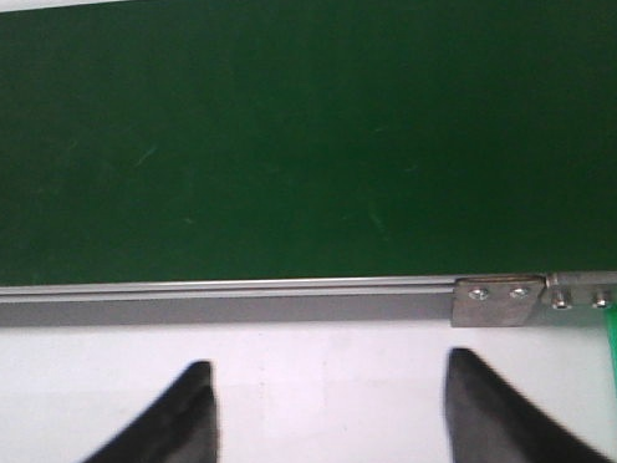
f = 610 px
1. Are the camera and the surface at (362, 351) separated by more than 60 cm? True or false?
false
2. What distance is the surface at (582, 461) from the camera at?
about 7.6 cm
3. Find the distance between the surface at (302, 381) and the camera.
about 30.0 cm
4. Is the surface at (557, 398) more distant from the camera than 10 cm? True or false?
true
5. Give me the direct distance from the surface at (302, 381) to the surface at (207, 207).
about 10.0 cm
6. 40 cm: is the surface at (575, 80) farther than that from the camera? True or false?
false
